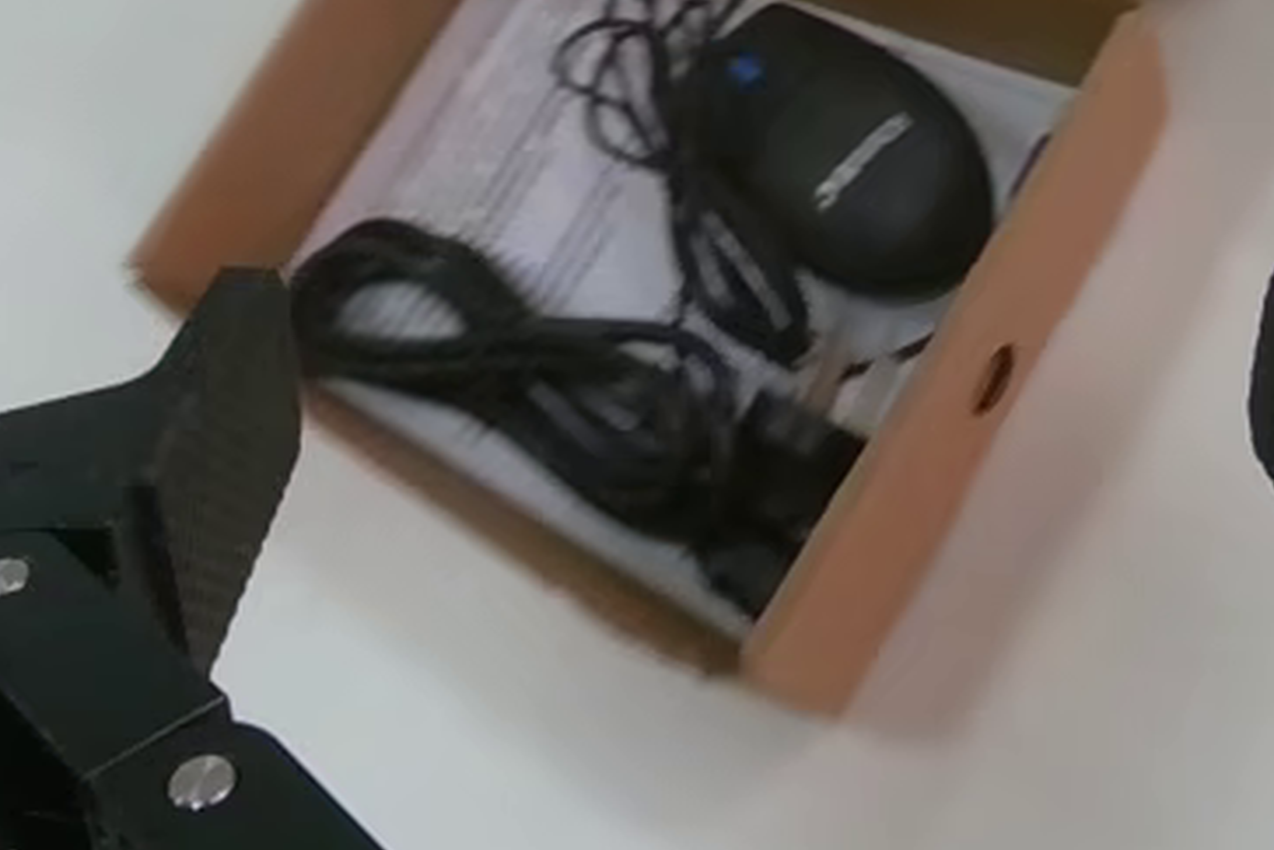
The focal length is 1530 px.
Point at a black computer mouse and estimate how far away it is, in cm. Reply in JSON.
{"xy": [841, 145], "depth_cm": 39.4}
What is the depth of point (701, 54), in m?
0.45
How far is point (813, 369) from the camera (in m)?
0.40
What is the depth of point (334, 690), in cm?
44.0
